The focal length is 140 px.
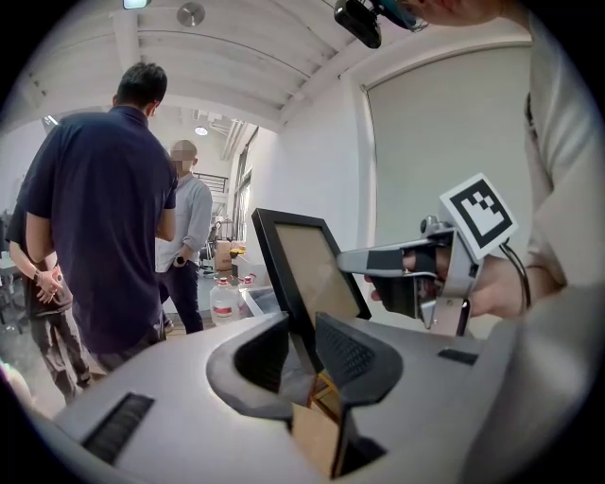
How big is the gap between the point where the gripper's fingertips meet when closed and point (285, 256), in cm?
4.9

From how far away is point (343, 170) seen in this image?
0.90 m

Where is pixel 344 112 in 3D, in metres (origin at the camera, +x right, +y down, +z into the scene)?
(0.328, -1.010, 0.862)

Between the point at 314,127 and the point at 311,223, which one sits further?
the point at 314,127

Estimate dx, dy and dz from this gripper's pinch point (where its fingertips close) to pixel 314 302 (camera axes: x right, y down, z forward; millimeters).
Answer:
(2, -1, 9)

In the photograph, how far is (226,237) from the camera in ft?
16.47

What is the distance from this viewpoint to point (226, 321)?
1270 mm

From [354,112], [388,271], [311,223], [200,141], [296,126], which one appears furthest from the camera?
[200,141]

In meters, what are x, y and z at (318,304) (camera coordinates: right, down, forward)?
(0.014, 0.055, 0.119)

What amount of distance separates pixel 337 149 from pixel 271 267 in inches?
44.17

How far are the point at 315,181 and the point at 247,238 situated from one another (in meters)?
2.11

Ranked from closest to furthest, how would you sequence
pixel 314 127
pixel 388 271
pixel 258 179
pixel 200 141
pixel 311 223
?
pixel 388 271 < pixel 311 223 < pixel 314 127 < pixel 258 179 < pixel 200 141

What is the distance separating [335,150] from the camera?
96.1cm

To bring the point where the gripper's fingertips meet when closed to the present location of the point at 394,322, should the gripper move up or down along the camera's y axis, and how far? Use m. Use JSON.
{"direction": "down", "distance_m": 0.472}

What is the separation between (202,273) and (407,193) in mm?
3512

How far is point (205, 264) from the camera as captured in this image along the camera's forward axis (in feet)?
9.39

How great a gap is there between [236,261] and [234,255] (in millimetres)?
131

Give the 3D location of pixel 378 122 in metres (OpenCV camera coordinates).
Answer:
(0.606, -0.957, 0.857)

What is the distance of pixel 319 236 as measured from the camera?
15.3 centimetres

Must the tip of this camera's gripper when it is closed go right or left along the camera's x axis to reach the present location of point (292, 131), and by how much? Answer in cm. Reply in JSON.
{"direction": "left", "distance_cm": 12.7}

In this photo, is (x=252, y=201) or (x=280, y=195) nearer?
(x=280, y=195)

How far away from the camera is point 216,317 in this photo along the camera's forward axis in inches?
49.41

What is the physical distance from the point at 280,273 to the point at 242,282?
1585 millimetres

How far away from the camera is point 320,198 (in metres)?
1.09

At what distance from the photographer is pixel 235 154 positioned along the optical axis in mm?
5407

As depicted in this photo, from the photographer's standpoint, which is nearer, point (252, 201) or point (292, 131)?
point (292, 131)

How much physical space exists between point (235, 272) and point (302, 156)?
8.344 ft
